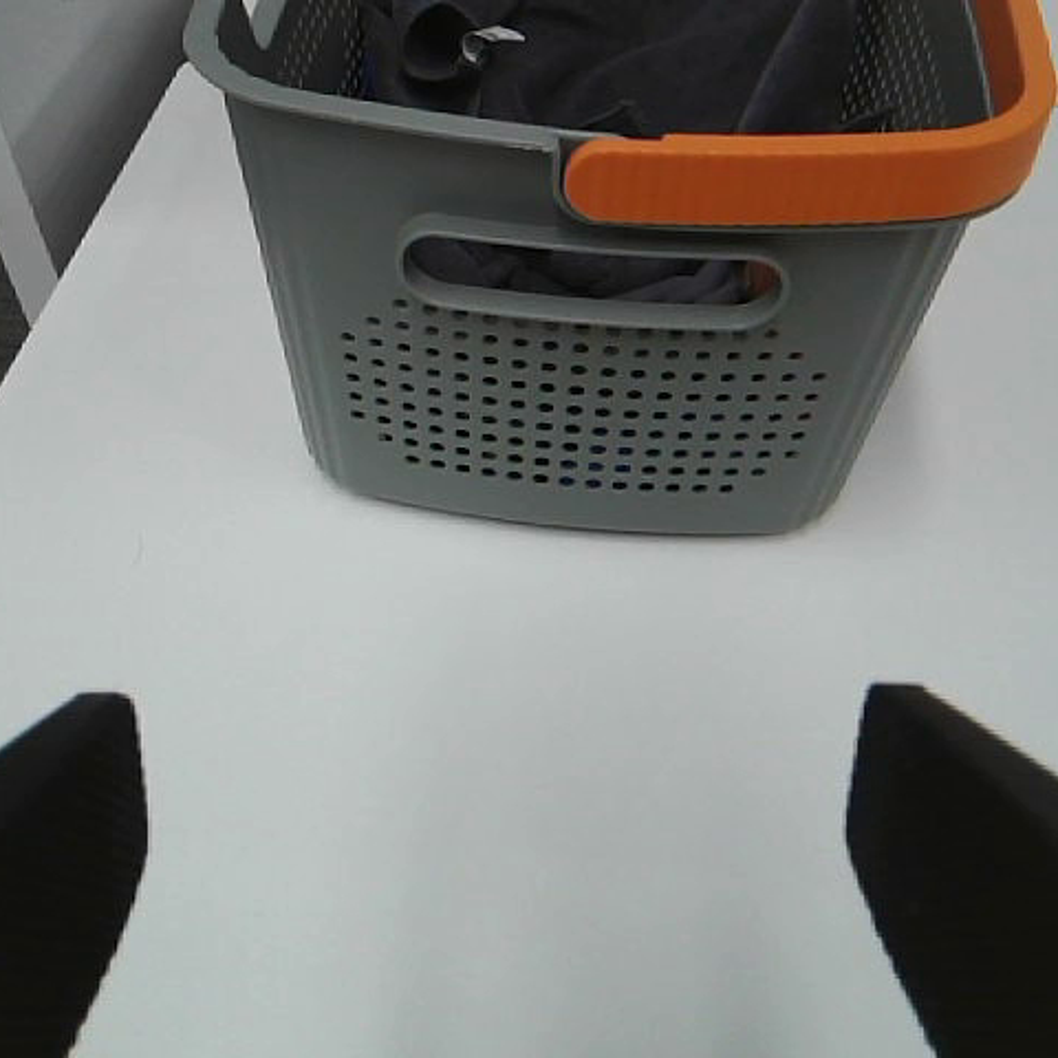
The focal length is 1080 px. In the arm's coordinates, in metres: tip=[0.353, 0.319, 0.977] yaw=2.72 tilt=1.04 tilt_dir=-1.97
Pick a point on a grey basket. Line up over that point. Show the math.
Grey basket: at (567, 419)
Where the gripper would land: below the image
Error right in the image ≈ 0.025 m
Error up in the image ≈ 0.212 m
Image right, in the arm's axes = (cos(yaw), sin(yaw)) = (cos(2.72), sin(2.72)) = (-0.912, 0.409)
Image up, in the arm's axes = (-sin(yaw), cos(yaw)) = (-0.409, -0.912)
Move = error right · image right + error up · image up = 0.025 · (-0.912, 0.409) + 0.212 · (-0.409, -0.912) = (-0.110, -0.183) m
Goal = tip + move = (0.353, 0.319) + (-0.110, -0.183) = (0.243, 0.136) m
Distance to move = √((-0.110)² + (-0.183)²) = 0.214 m
Lined up to begin with (within 0.02 m)? 0.214 ≥ 0.02, so no
